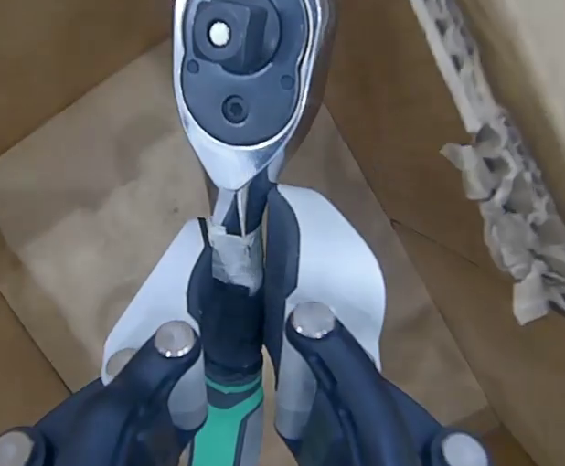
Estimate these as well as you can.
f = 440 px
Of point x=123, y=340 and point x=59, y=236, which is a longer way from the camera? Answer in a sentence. It's point x=59, y=236.
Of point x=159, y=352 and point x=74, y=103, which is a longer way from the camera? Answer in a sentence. It's point x=74, y=103.
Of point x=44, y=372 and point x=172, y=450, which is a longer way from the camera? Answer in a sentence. It's point x=44, y=372.
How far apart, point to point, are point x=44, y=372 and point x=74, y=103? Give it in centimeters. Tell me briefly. Just about 15.0 cm.
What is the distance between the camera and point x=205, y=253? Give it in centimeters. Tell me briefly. 11.0 cm or so.
